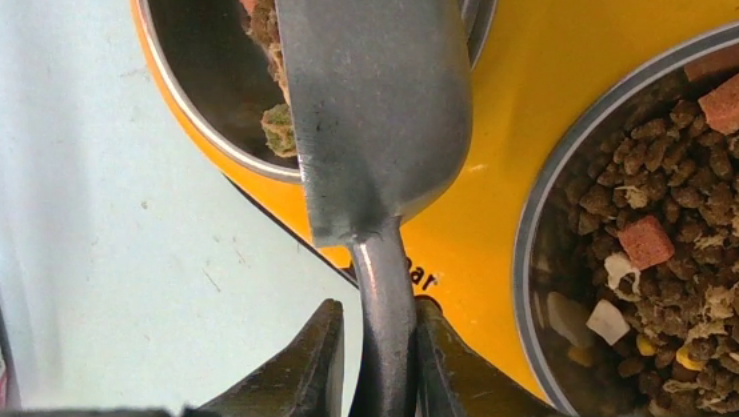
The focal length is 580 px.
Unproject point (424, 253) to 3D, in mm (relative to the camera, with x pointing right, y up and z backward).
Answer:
(18, -15, -183)

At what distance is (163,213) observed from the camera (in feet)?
1.025

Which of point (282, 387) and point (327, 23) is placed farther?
point (327, 23)

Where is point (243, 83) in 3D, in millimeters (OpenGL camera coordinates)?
(-49, 48, -227)

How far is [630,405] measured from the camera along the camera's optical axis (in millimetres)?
179

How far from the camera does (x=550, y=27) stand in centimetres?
14.8

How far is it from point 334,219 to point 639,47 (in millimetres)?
85

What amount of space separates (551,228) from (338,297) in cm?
12.2

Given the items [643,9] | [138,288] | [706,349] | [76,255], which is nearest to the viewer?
[643,9]

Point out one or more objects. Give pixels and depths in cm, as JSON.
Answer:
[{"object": "grey scoop", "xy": [370, 69], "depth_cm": 11.6}]

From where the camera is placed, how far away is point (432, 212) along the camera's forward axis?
0.178 metres

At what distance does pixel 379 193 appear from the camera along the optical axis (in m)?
0.121

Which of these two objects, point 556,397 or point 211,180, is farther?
point 211,180

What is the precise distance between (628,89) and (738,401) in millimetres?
95

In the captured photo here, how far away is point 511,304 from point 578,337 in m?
0.029

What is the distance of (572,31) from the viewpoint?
0.478 ft

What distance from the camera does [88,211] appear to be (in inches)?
13.67

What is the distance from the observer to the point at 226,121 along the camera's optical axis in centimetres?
21.8
